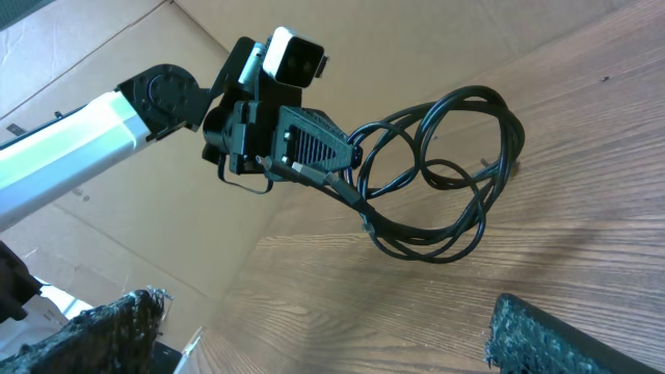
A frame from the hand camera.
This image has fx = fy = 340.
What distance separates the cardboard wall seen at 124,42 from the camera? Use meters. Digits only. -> 0.938
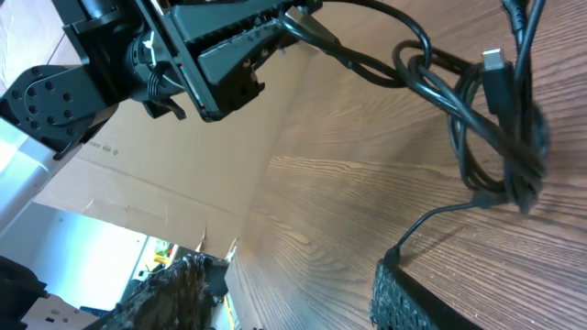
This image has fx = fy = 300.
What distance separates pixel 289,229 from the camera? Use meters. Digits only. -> 0.665
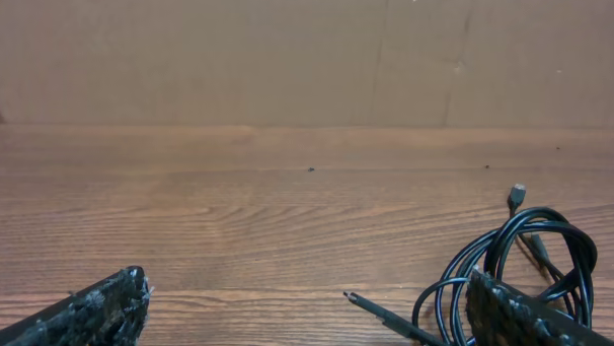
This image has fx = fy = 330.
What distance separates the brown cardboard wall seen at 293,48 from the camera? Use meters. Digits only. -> 0.557
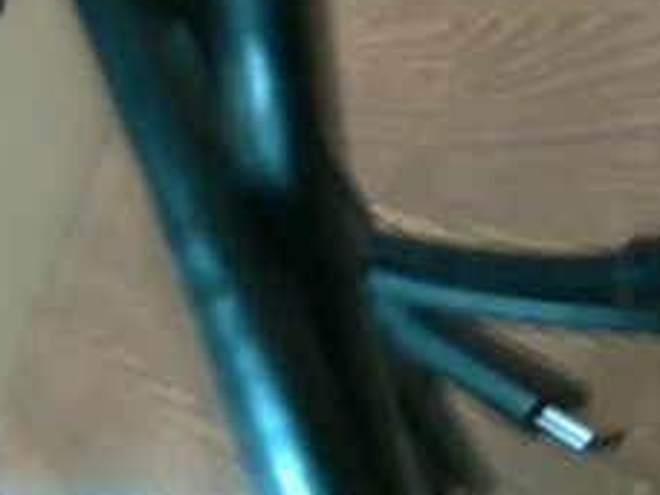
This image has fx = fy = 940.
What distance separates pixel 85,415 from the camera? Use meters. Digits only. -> 0.777
